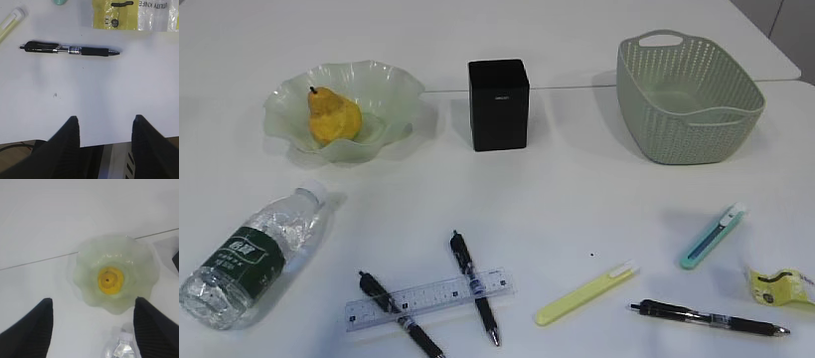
**Question:** How far does the hand have to reach forward to get level with the pen seen at <70, 49> (inches)? Tell me briefly.
**Answer:** Close to 6 inches.

**Question:** Is the gripper lined up with the pen seen at <70, 49> to within 0.9 inches?
**Answer:** No.

**Question:** Tell me how much farther the gripper must advance to line up with the waste paper seen at <146, 15>. Report lengths in inches. Tell me briefly.
**Answer:** 6 inches along the approach axis.

**Question:** up or down, tool frame, gripper line to the waste paper seen at <146, 15>, how far
Report lengths in inches. Tell me briefly.
**Answer:** Go 2 inches up.

**Question:** Left or right of the claw is the waste paper seen at <146, 15>? Tell me briefly.
**Answer:** Right, that's it.

